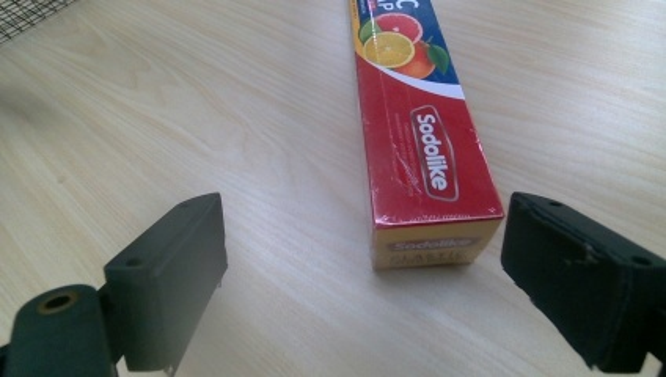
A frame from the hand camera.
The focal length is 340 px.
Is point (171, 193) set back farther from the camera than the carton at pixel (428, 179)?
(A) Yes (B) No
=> A
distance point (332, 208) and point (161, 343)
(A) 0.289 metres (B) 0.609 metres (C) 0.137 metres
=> C
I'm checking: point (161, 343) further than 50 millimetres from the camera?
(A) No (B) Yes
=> B
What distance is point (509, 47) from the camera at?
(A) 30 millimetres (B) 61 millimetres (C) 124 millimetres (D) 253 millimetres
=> D
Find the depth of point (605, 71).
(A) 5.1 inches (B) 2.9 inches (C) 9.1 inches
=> C
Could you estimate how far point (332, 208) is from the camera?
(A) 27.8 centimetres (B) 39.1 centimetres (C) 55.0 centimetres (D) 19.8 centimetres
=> D
